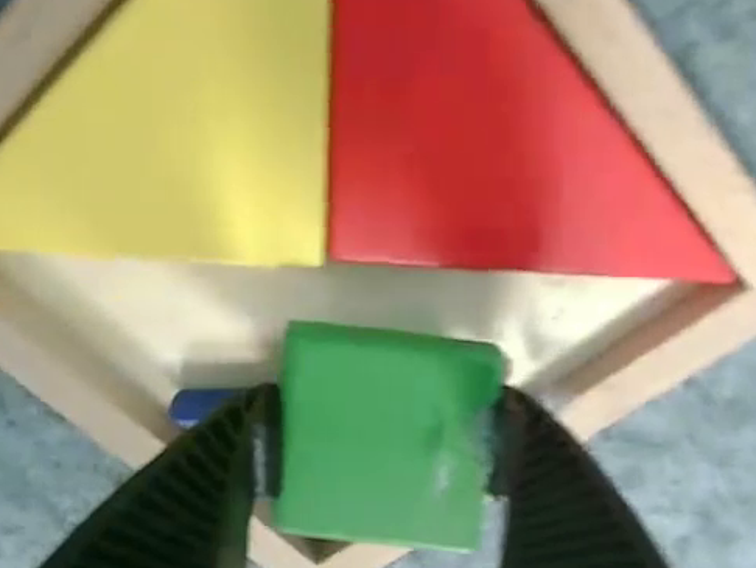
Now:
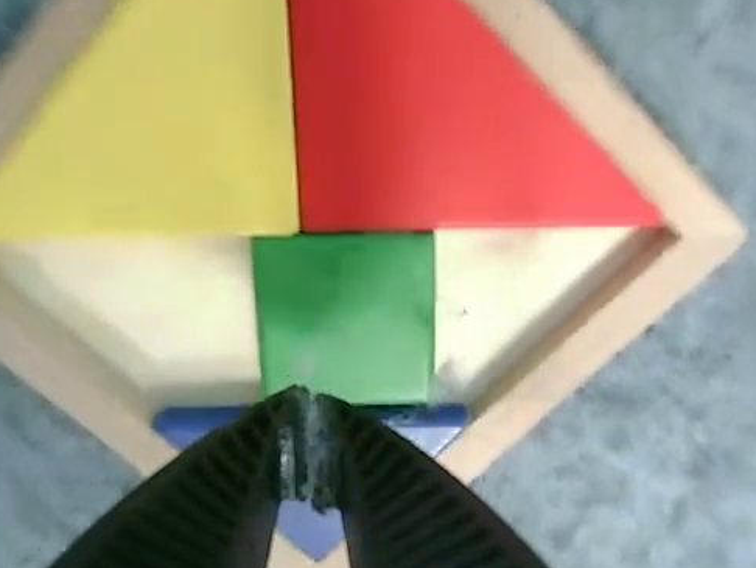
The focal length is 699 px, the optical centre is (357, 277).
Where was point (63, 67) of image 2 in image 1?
[63, 46]
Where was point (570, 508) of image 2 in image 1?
hidden
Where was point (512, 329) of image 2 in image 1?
[542, 367]
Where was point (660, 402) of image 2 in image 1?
[683, 446]
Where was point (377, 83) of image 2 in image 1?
[434, 105]
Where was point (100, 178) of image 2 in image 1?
[103, 176]
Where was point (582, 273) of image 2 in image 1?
[627, 320]
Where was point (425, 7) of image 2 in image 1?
[503, 23]
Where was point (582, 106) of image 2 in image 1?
[665, 153]
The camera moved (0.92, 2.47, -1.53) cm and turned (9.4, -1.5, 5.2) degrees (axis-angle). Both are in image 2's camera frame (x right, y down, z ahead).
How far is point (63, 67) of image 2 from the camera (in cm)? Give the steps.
Same point in image 1: (63, 46)
Lens distortion: small
Without the rotation = (63, 46) rotated by (-9.4, 1.5, -5.2) degrees = (81, 194)
Parallax in y = 194 - 67 = 127 px
Pixels from centre = 194 - 277 = -83 px
Depth = (focal length * move down - pixels from centre * move ahead) / parallax = (699 * 2.47 - (-83) * (-1.53)) / 127 = (1726.53 - 126.99) / 127 = 1599.54 / 127 = 12.6 cm
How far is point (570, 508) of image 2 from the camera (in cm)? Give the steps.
Same point in image 1: hidden, so can't triangulate
Estimated depth: about 15.9 cm
